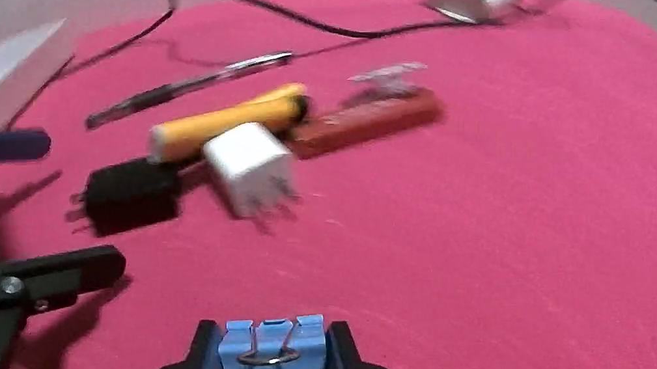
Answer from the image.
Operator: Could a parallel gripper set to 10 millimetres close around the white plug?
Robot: No
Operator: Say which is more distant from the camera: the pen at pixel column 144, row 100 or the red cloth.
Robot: The pen
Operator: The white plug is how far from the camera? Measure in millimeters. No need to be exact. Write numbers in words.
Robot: One hundred sixty-one millimetres
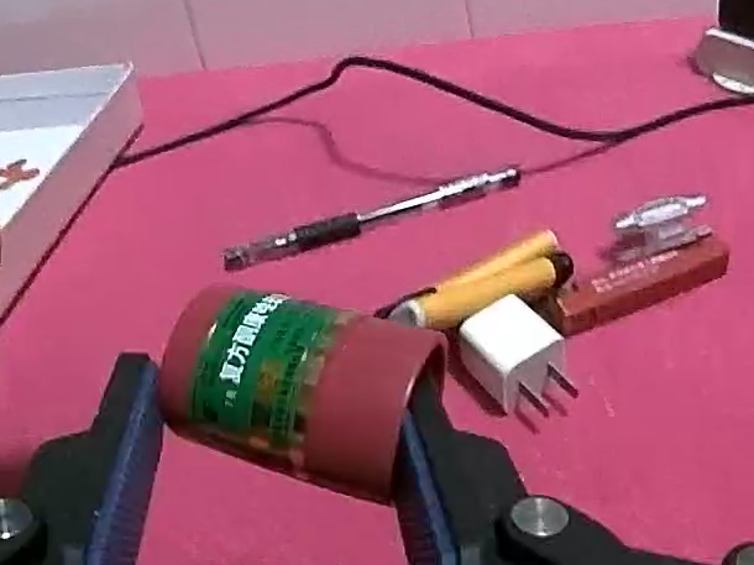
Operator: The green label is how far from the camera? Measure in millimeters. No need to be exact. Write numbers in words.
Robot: One hundred twelve millimetres
